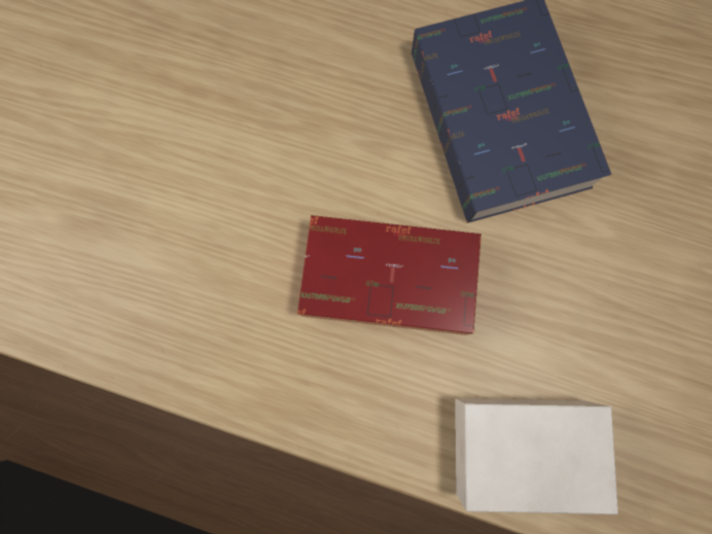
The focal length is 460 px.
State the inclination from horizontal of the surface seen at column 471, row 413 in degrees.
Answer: roughly 1 deg
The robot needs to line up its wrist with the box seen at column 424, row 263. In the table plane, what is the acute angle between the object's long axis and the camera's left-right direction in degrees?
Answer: roughly 7 deg
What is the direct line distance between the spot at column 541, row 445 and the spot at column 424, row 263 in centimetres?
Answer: roughly 16.0 cm
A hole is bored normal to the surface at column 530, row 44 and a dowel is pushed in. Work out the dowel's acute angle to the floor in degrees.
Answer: roughly 90 deg
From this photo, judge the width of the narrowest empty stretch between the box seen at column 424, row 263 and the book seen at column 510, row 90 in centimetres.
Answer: roughly 1.7 cm
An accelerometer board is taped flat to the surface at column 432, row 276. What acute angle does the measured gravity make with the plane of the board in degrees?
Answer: roughly 90 deg
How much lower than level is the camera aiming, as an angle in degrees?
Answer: roughly 79 deg
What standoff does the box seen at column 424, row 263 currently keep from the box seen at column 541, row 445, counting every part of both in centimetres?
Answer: roughly 5.2 cm
